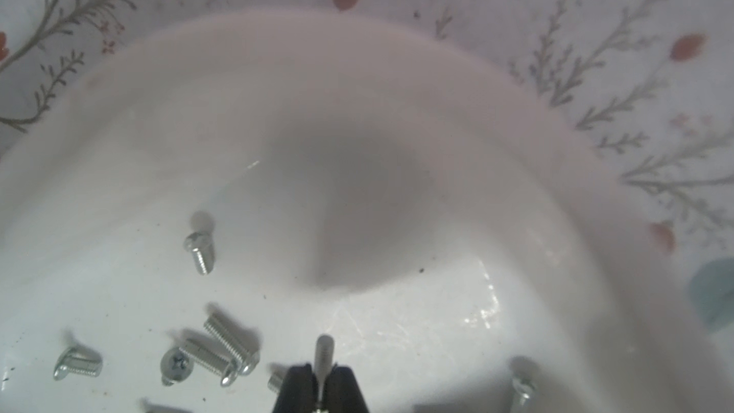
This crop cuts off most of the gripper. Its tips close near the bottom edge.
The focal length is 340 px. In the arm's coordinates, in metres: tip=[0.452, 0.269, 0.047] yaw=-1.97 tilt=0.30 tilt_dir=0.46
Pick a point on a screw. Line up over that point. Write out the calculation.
Screw: at (216, 327)
Where the gripper would land: (338, 328)
Error right in the picture ≈ -0.045 m
Error up in the picture ≈ -0.005 m
Picture right, in the arm's axes = (cos(yaw), sin(yaw)) = (cos(-1.97), sin(-1.97)) = (-0.389, -0.921)
Picture up, in the arm's axes = (-sin(yaw), cos(yaw)) = (0.921, -0.389)
Move = error right × picture right + error up × picture up = -0.045 × (-0.389, -0.921) + (-0.005) × (0.921, -0.389) = (0.013, 0.043) m
New position = tip + move = (0.452, 0.269) + (0.013, 0.043) = (0.465, 0.312) m
Length of the move = √(0.013² + 0.043²) = 0.045 m
Already lined up (within 0.02 m)? 0.045 ≥ 0.02, so no
